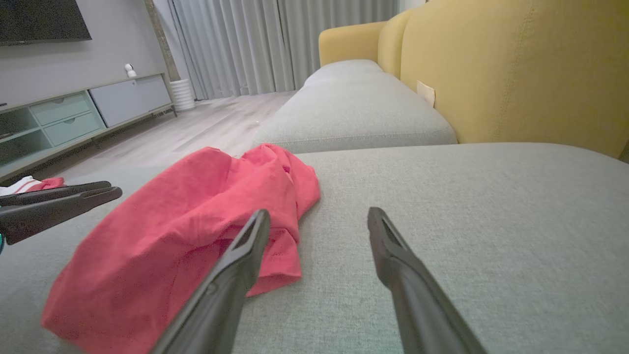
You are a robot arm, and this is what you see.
- Looking at this photo, what's the depth of the spot at pixel (151,253)?
- 149 mm
- Looking at this photo, what's the depth of the spot at pixel (555,133)?
- 468 mm
- Looking at this photo, what's the depth of the spot at pixel (97,69)?
- 2293 mm
- Looking at this photo, what's the depth of the spot at pixel (443,174)?
- 304 mm
- Looking at this photo, what's the depth of the spot at pixel (155,159)?
- 1691 mm
- Looking at this photo, what's the depth of the spot at pixel (440,62)?
- 765 mm
- Roughly how far is the spot at pixel (443,174) from the spot at pixel (555,133) in the actual scene?
- 377 mm
